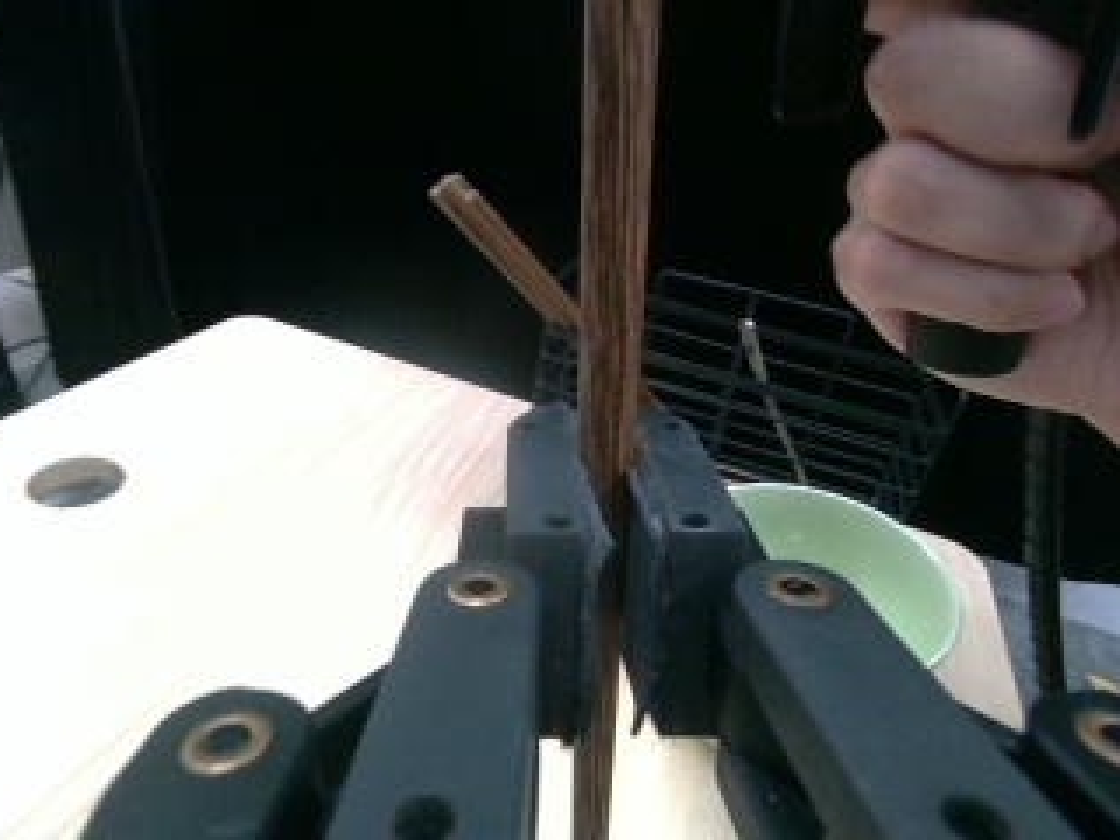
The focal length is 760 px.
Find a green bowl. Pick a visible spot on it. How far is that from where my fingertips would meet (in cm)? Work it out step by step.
Where the fingertips would meet: at (587, 469), depth ≈ 11.4 cm
Green bowl: at (824, 530), depth ≈ 36.5 cm
Ahead = object depth − fingertip depth = 36.5 − 11.4 = 25.1 cm
Right of the fingertips ≈ 13.5 cm
Down from the fingertips ≈ 4.6 cm
Total distance = √(ahead² + right² + down²) = √(25.1² + 13.5² + 4.6²) = 28.9 cm
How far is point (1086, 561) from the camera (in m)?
1.46
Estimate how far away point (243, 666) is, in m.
0.34
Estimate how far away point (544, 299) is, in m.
0.38
